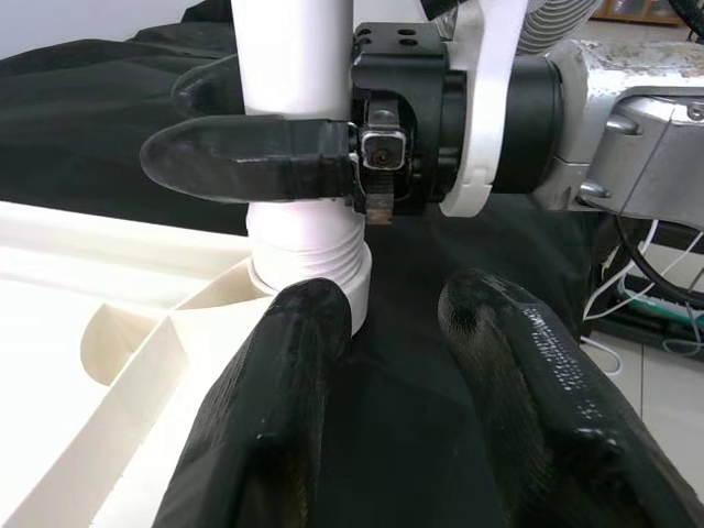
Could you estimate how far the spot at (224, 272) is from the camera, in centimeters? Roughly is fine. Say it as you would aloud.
Eighteen centimetres.
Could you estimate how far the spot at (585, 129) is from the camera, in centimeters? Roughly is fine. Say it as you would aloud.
Thirteen centimetres.
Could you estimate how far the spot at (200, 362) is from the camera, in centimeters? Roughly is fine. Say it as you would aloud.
Seventeen centimetres.
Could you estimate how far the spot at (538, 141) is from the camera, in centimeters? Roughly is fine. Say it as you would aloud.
Fourteen centimetres.
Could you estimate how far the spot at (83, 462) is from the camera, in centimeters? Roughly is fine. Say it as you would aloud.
Thirteen centimetres.
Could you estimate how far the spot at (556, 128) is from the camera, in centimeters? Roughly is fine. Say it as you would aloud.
Fourteen centimetres.
